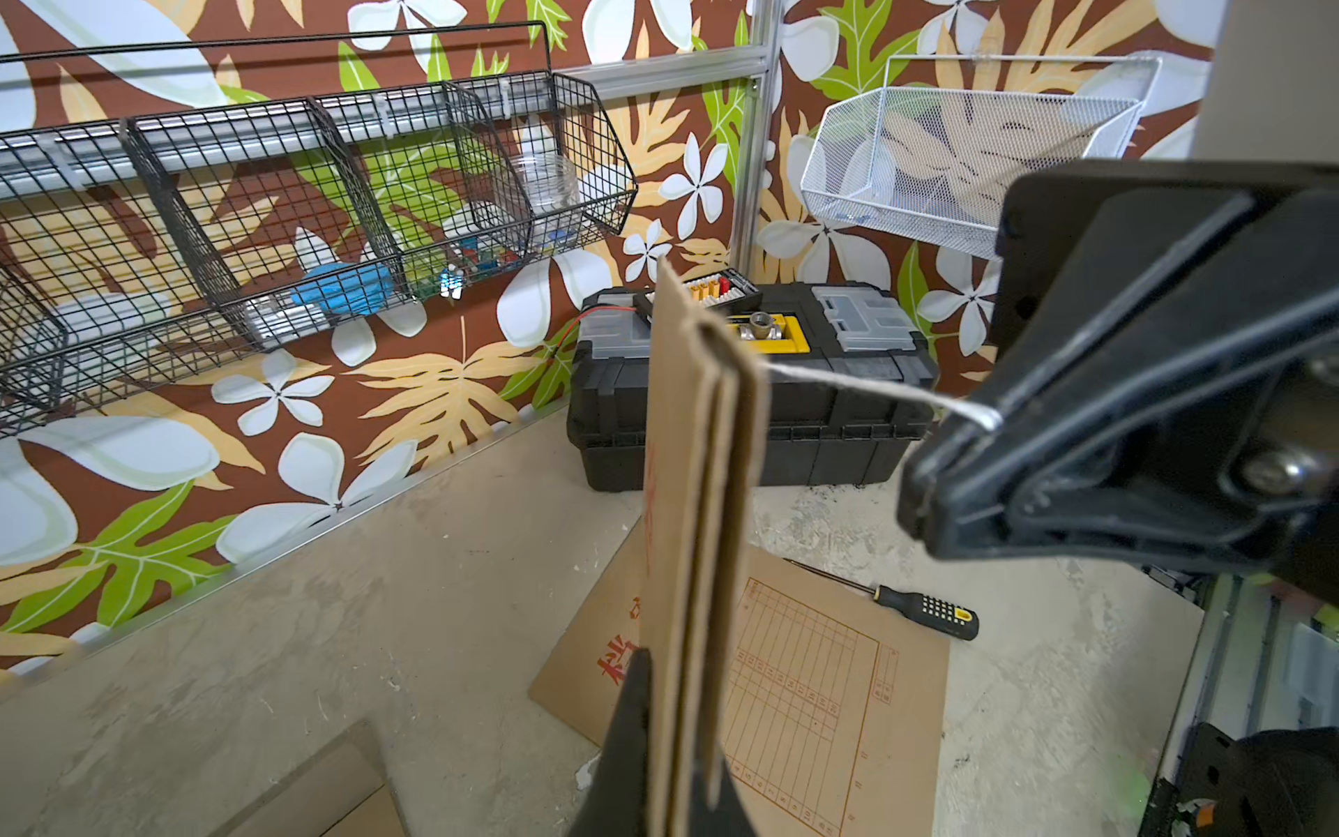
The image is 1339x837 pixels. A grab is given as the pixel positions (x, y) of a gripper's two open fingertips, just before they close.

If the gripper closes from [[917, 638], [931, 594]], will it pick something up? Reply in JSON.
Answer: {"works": true}

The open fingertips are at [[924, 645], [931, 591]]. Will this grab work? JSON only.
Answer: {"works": true}

